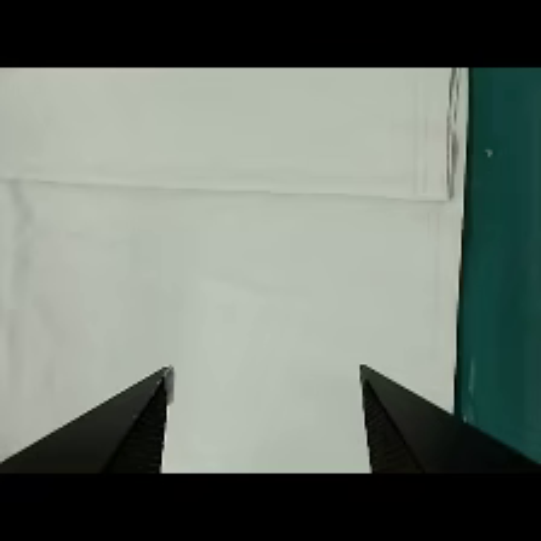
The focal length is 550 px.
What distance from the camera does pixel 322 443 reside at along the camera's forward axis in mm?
376

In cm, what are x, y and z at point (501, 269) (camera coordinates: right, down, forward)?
(16.6, -2.0, 34.5)

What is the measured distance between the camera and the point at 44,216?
451 mm

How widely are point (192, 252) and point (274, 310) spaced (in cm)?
7.7

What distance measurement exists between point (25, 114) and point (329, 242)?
27.3cm

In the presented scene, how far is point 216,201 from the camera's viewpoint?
0.41 meters

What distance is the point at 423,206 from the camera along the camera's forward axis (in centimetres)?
36.2

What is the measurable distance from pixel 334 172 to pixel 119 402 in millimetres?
286

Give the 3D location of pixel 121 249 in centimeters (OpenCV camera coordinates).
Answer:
(-8.8, -4.0, 43.2)

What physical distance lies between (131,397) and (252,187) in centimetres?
28.1

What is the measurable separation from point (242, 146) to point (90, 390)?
0.727 feet

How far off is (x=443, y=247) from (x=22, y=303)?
0.33 metres

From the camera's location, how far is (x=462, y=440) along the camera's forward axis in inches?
4.45

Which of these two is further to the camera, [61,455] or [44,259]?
[44,259]

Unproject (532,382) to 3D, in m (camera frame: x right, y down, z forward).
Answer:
(0.180, 0.050, 0.336)

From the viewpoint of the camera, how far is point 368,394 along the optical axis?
0.15m

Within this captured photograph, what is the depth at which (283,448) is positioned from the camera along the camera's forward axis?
38.6 cm

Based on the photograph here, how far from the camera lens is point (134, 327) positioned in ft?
1.40

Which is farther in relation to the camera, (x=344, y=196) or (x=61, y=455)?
(x=344, y=196)

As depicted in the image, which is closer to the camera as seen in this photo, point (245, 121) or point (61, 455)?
point (61, 455)

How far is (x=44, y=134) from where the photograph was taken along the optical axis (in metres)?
0.45
